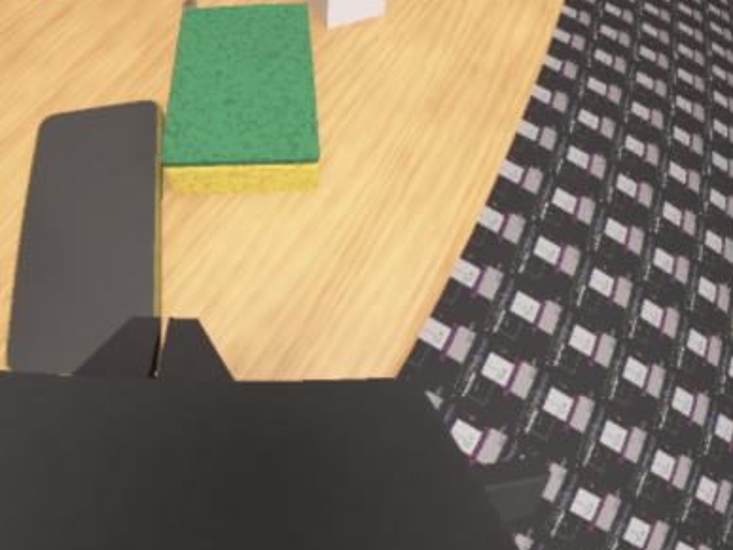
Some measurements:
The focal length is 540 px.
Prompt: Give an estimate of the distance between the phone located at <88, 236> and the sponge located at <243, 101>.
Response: approx. 101 mm

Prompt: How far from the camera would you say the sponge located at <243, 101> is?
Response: approx. 245 mm

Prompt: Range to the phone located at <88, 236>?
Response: approx. 230 mm

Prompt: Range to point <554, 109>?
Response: approx. 1348 mm

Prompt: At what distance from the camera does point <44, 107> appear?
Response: approx. 267 mm

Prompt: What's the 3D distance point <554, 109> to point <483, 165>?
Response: approx. 1216 mm

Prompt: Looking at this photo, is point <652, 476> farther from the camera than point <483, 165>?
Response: yes

